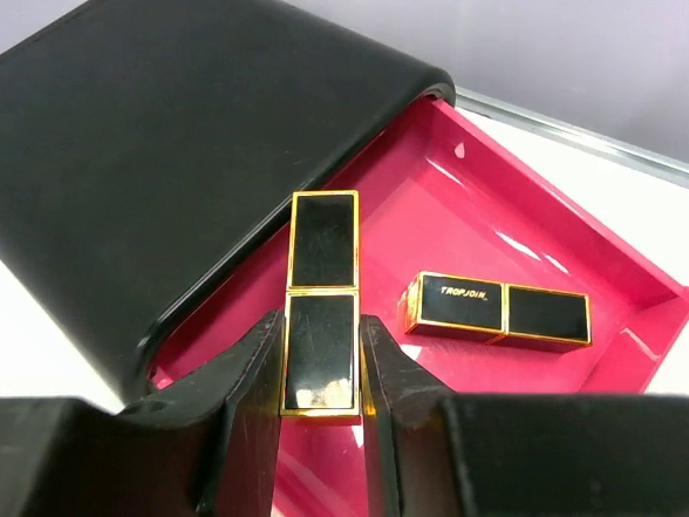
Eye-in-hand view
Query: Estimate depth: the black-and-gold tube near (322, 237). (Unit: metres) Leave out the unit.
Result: 0.147
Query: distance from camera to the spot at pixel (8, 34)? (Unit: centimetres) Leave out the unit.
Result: 35.2
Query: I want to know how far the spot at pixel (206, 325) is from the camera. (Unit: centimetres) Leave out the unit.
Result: 18.7
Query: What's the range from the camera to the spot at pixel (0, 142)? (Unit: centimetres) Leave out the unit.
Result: 19.4
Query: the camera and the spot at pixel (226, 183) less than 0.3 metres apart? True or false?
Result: true
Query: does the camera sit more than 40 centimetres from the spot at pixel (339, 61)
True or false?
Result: false
